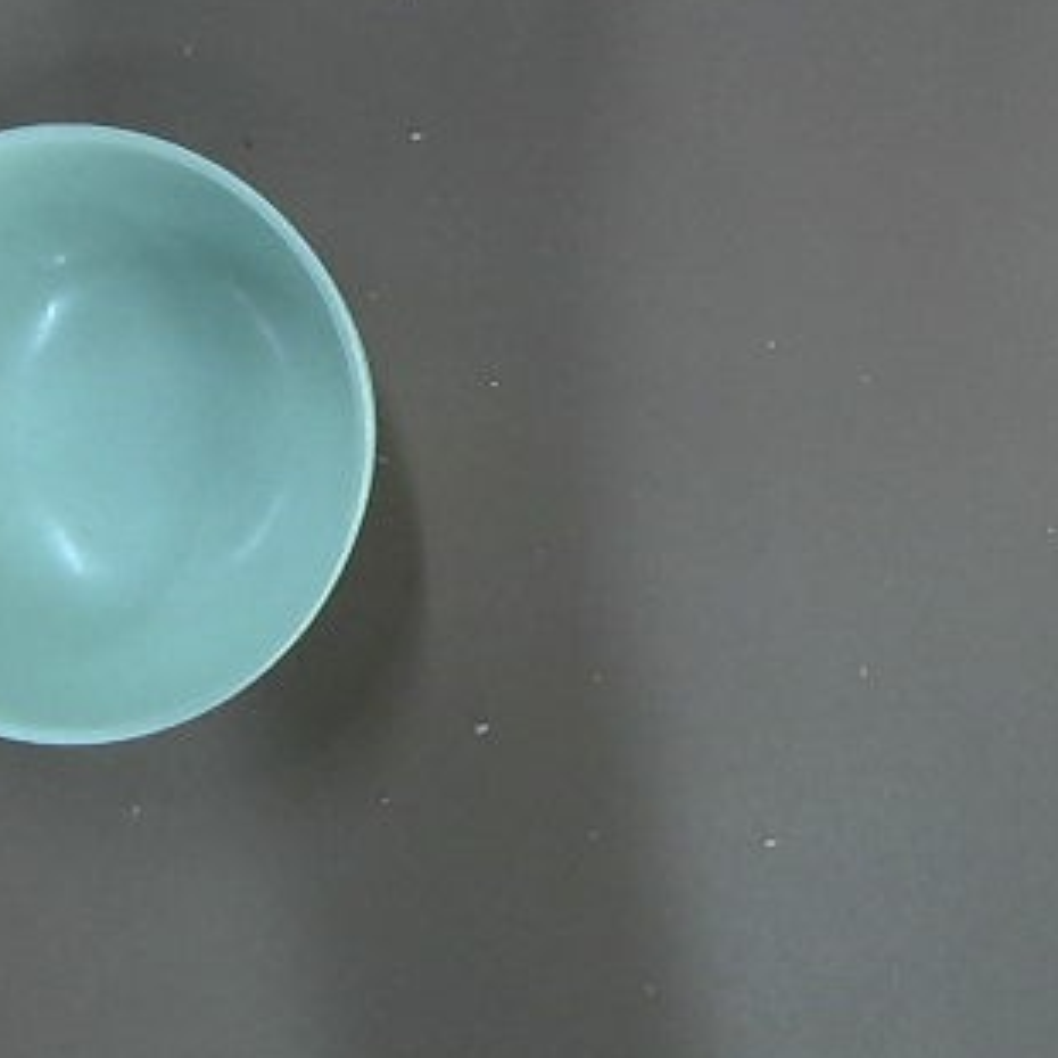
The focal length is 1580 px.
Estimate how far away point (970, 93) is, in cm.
38.5
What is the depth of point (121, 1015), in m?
0.404
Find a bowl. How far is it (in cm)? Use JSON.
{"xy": [73, 397], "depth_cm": 39.3}
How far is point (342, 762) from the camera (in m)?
0.400
